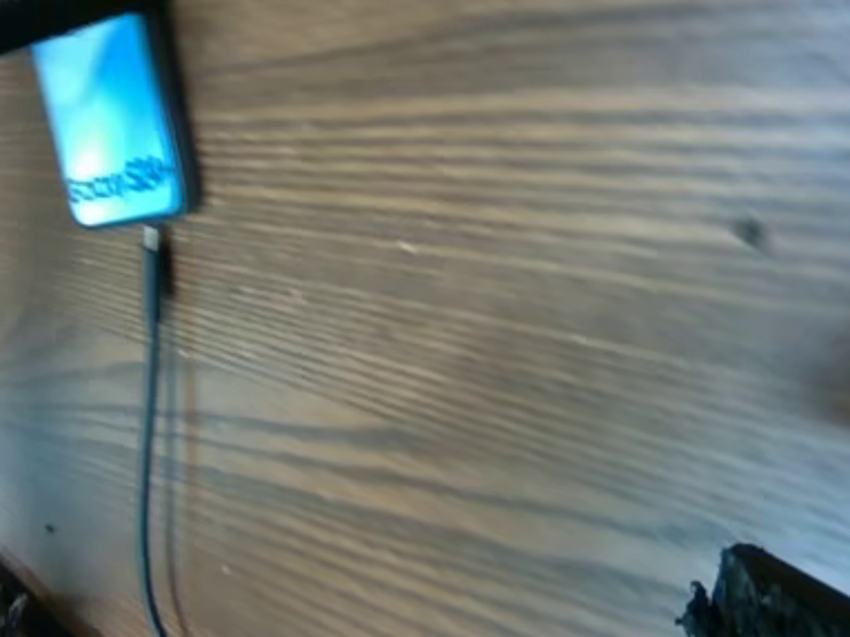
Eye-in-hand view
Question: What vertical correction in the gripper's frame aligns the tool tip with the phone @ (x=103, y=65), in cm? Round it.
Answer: 5 cm up

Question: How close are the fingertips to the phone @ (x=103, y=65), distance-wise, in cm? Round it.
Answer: 18 cm

